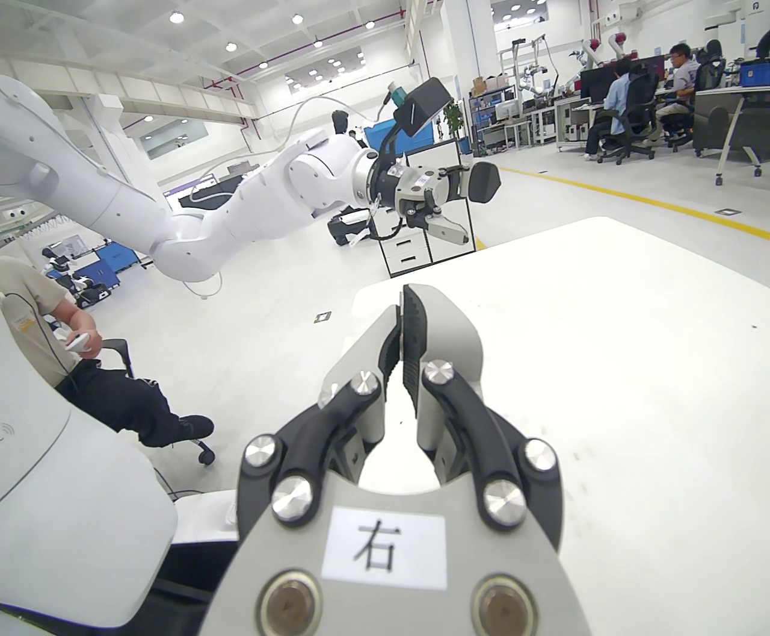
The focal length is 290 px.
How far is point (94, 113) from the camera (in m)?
3.926
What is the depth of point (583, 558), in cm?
18.0
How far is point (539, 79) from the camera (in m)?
5.072
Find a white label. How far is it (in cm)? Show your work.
Location: (370, 546)
Edge pixels: (326, 542), (445, 554)
Apparent size = sqrt((445 - 326)**2 + (554 - 542)**2) = 120 px
Physical size ~ 2.3 cm
Depth = focal length * physical size / apparent size = 290 * 2.3 / 120 = 5.6 cm
